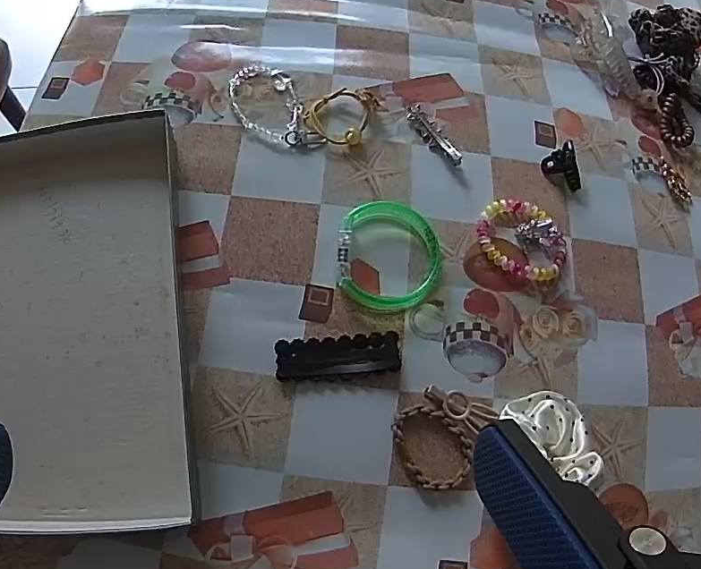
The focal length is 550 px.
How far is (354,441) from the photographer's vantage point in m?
0.347

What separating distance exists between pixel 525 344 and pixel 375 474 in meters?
0.139

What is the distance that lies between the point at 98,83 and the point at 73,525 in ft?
1.192

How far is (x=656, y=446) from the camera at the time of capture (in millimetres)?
364

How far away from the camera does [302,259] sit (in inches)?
15.23

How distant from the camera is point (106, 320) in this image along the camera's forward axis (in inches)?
13.78

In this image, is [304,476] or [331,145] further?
[331,145]

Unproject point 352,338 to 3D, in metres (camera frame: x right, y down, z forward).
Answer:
(0.002, 0.036, 0.366)

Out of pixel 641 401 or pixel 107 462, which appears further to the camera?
pixel 641 401

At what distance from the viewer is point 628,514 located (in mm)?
344

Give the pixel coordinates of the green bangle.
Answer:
[388,256]

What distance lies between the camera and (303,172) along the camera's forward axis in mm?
412

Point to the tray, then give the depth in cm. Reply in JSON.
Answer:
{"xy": [47, 296], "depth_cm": 34.9}

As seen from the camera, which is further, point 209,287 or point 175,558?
point 209,287

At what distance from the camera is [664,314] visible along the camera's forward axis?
15.85 inches

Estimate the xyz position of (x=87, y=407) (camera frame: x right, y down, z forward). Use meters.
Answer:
(-0.170, 0.084, 0.328)

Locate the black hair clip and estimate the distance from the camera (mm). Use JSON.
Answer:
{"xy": [337, 356], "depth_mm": 360}

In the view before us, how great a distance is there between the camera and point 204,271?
1.237 ft

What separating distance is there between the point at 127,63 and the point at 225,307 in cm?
25.1

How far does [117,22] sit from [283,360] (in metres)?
0.363
